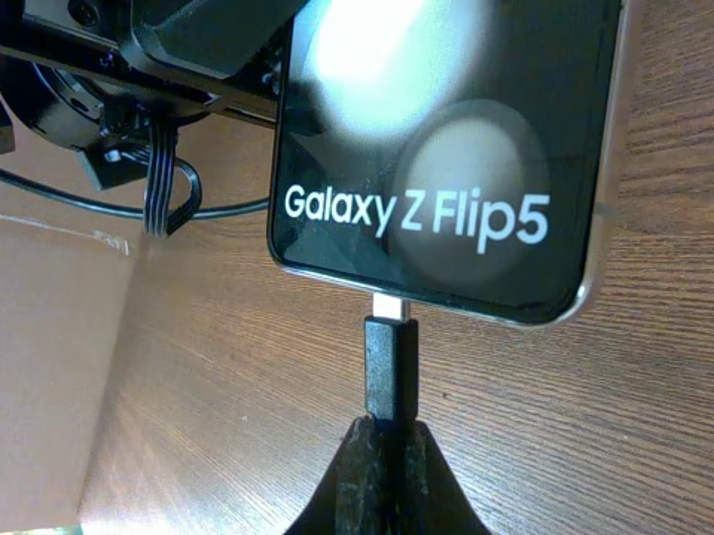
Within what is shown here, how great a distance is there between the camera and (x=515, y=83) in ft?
0.24

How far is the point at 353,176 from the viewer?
9.3 centimetres

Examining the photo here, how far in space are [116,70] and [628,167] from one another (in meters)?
0.16

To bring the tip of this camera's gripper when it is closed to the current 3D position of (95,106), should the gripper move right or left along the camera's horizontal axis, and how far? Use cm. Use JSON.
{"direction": "left", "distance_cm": 9.0}

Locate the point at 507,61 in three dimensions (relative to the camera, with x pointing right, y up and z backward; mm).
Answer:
(24, 32, -73)

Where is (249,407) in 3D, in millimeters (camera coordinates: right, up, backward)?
(-75, -100, -350)

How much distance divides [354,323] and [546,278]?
8.05 inches

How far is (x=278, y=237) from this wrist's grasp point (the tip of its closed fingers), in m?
0.05

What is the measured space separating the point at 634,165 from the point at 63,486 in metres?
0.82

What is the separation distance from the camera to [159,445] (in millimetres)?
487

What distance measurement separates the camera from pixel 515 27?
7.2 centimetres

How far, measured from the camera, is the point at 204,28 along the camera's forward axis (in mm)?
103

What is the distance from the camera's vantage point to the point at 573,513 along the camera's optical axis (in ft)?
0.49

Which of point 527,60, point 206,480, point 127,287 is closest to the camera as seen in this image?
point 527,60

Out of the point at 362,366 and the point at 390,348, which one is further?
the point at 362,366

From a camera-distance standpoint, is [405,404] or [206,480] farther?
[206,480]

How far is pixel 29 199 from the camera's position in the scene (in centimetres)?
66.7

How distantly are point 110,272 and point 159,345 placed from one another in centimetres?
23.4

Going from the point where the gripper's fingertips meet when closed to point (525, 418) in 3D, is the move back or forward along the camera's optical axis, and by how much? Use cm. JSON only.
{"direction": "forward", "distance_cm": 7.7}

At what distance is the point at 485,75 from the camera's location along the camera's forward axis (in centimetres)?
7.6

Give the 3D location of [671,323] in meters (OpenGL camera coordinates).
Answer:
(0.096, -0.017, -0.138)

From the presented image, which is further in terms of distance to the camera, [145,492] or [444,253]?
[145,492]

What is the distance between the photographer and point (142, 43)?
10.4 cm

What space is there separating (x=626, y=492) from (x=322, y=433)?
169mm

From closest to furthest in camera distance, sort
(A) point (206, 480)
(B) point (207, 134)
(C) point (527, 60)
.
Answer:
(C) point (527, 60) → (A) point (206, 480) → (B) point (207, 134)

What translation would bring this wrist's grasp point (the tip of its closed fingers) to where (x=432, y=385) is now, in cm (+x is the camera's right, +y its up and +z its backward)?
(2.5, -1.8, -11.8)

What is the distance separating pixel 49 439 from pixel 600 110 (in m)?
0.82
